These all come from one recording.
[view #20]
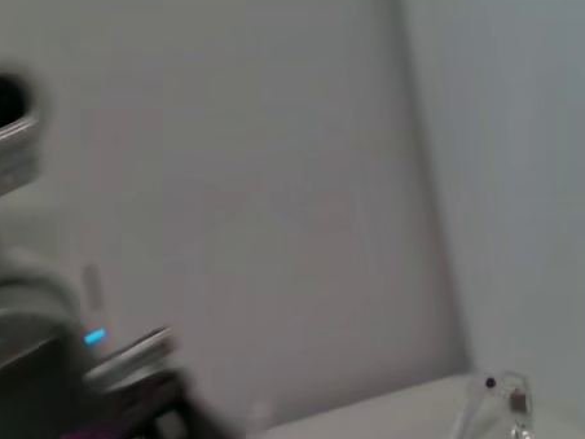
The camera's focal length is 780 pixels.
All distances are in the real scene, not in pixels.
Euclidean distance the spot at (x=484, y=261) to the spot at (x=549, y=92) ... 20.4 centimeters
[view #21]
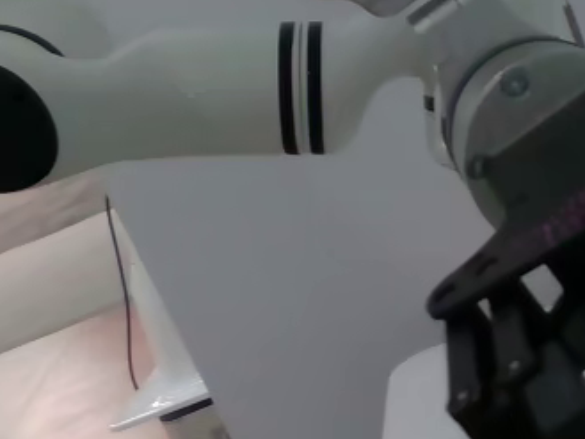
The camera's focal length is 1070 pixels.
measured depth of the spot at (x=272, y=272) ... 83.1 centimeters
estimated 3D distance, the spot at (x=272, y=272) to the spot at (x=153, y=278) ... 9.3 centimeters
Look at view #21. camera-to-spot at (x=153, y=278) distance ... 84.9 centimeters
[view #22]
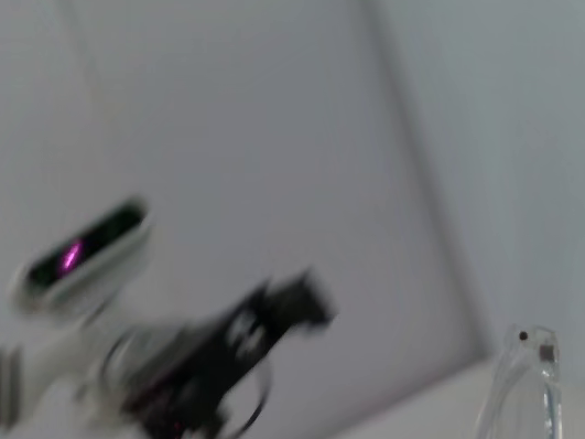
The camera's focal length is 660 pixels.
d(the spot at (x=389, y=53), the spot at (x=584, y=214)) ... 35.2 centimeters
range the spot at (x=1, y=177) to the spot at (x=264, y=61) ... 33.2 centimeters
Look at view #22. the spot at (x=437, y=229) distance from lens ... 90.3 centimeters
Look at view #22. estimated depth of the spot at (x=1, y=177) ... 76.7 centimeters
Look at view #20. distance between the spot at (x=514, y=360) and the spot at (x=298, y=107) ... 32.0 centimeters
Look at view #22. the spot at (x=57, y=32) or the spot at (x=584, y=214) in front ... The spot at (x=584, y=214)
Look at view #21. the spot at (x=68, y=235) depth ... 419.1 centimeters
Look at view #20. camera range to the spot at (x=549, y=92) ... 61.2 centimeters
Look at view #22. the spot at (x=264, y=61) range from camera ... 83.6 centimeters
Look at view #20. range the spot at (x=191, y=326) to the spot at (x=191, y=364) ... 3.8 centimeters
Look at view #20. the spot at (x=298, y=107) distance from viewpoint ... 76.7 centimeters
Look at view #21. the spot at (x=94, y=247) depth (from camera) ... 413.6 centimeters
